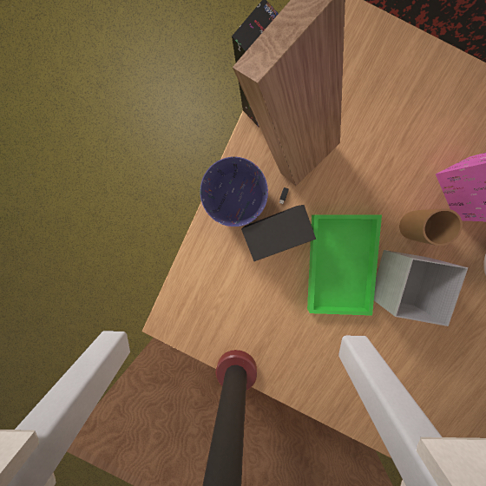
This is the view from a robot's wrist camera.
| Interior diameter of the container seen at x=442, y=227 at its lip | 5.4 cm |
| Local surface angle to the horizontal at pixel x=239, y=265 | 0° |
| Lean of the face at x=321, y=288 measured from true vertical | 90° |
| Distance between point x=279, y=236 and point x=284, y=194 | 10.1 cm |
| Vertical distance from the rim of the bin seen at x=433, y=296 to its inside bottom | 7.6 cm |
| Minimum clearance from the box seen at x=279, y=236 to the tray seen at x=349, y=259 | 0.9 cm |
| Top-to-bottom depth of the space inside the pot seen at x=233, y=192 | 7.9 cm |
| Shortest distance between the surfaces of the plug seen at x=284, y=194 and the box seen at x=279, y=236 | 1.2 cm |
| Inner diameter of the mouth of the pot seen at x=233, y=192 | 10.7 cm |
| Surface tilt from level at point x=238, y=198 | 0° |
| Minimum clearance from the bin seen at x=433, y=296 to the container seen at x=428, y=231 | 2.6 cm |
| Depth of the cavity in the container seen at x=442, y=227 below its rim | 5.6 cm |
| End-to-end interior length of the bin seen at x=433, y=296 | 9.8 cm |
